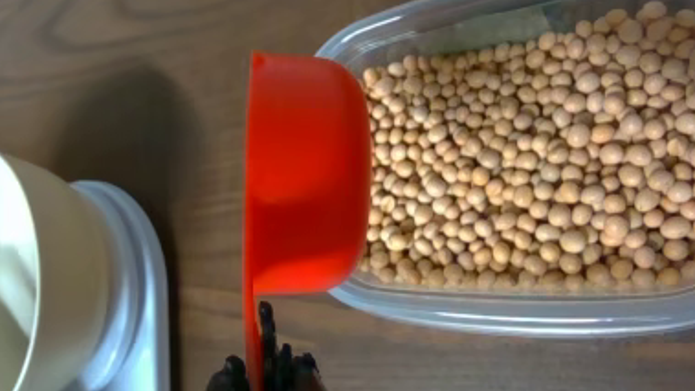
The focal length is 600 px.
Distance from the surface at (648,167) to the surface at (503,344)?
0.104 metres

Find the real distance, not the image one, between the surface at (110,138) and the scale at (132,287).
0.126 metres

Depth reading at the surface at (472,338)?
0.282 metres

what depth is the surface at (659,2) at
0.209 metres

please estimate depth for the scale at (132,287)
0.342 metres

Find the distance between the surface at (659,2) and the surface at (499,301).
0.109 metres

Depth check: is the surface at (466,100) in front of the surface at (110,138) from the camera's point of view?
yes

